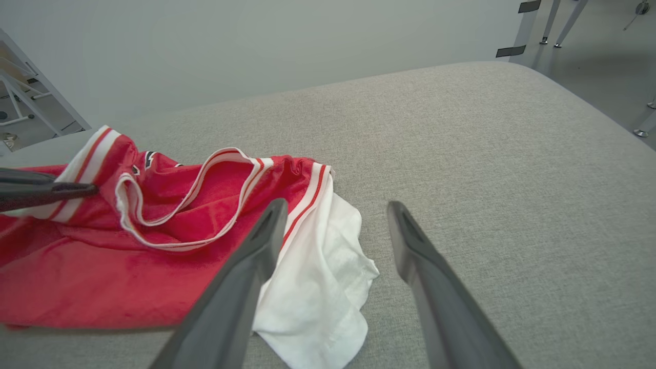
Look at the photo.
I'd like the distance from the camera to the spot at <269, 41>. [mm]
568
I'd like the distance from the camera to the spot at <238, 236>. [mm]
202
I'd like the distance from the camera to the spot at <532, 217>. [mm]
198
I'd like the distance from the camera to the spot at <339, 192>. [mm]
237
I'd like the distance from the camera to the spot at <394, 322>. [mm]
163
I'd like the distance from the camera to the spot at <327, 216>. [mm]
188
